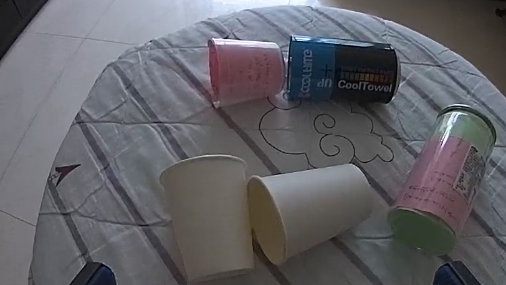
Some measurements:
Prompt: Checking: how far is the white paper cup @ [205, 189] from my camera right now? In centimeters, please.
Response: Approximately 28.4 centimeters.

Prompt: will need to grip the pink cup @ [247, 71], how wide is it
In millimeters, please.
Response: Approximately 74 millimeters.

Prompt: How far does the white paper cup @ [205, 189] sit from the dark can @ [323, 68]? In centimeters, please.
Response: Approximately 16.6 centimeters.

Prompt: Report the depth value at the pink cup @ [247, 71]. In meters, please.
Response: Approximately 0.361 meters.

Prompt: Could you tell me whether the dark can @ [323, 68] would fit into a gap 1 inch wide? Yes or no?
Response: No.

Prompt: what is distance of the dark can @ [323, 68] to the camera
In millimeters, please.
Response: Approximately 361 millimeters.

